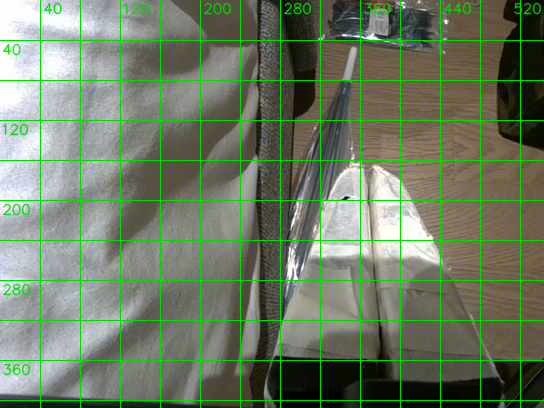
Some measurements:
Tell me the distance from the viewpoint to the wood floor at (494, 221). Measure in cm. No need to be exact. 63
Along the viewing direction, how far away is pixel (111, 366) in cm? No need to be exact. 15
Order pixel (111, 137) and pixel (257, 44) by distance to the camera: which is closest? pixel (111, 137)
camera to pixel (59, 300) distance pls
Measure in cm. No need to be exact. 14
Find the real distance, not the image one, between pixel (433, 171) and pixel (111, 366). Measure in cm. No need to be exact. 61
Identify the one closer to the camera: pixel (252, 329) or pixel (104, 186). pixel (104, 186)
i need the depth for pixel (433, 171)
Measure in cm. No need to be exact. 67
